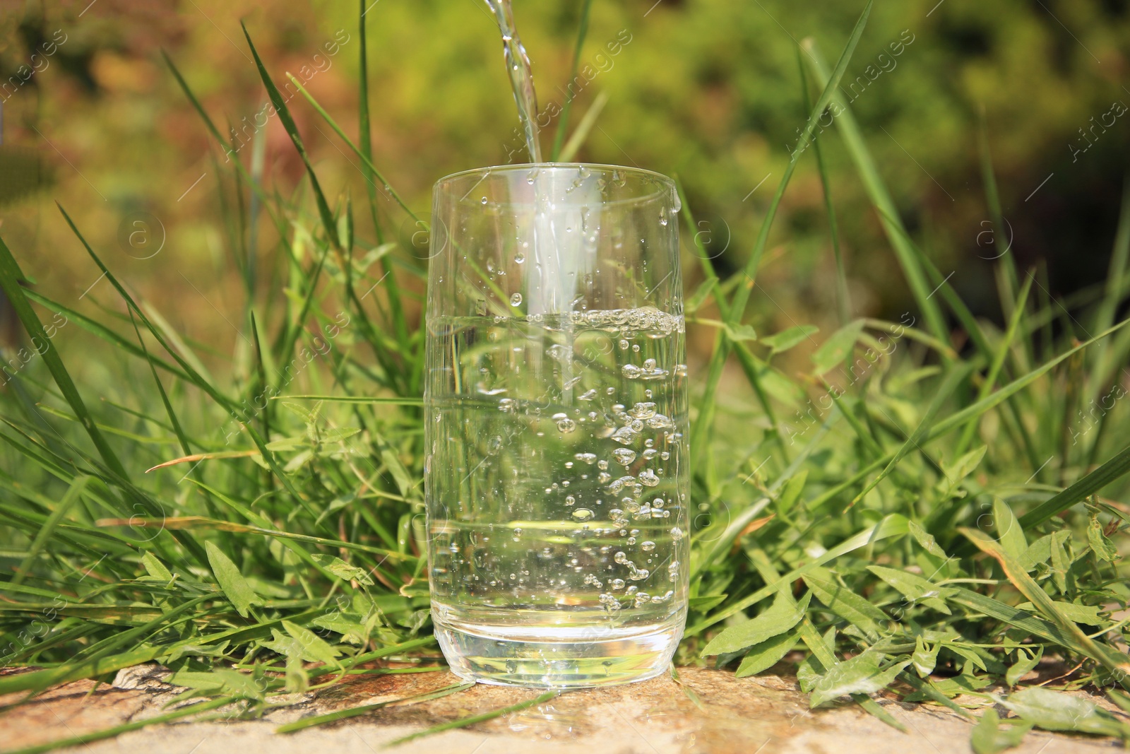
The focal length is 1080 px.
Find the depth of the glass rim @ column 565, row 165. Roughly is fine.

27 cm

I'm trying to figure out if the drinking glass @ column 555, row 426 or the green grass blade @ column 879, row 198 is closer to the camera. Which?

The drinking glass

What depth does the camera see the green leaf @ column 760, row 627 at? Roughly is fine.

28 cm

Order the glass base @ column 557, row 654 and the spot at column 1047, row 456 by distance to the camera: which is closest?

The glass base @ column 557, row 654

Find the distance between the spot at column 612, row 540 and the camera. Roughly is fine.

27 cm

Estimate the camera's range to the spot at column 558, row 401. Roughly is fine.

27 cm

